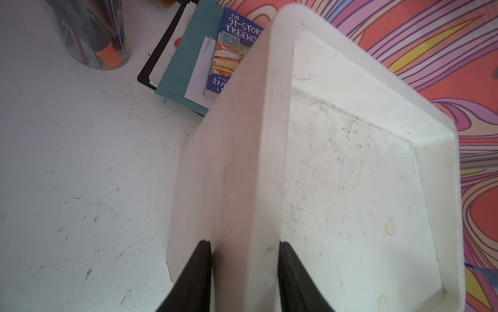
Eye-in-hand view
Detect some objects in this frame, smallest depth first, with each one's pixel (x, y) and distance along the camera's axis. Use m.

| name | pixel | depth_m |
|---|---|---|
| clear plastic cup | [92, 32] | 0.227 |
| black clipboard | [143, 77] | 0.303 |
| white paper | [155, 76] | 0.309 |
| white paper | [196, 88] | 0.322 |
| teal folder | [205, 21] | 0.363 |
| blue paperback book | [237, 33] | 0.364 |

